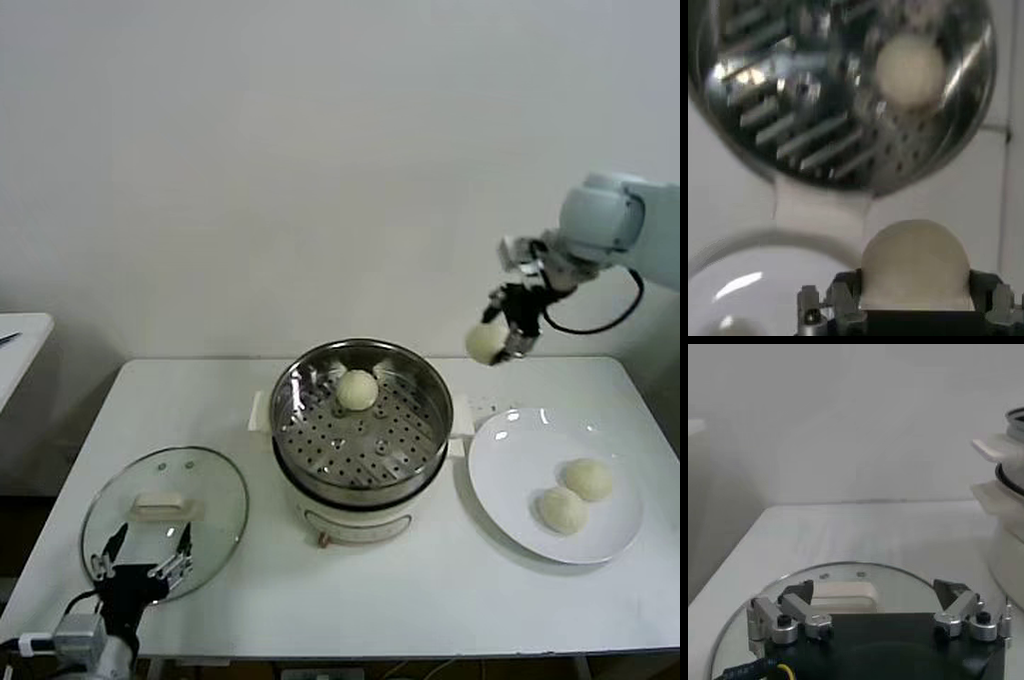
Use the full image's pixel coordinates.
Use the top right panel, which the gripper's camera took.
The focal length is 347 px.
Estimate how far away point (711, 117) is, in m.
0.35
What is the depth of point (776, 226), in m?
0.50
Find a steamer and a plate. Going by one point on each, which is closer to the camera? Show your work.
Steamer: at (832, 91), depth ≈ 39.5 cm
Plate: at (695, 305), depth ≈ 44.1 cm
Comparison: 39.5 < 44.1
Closer to the camera: steamer
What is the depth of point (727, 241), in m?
0.48
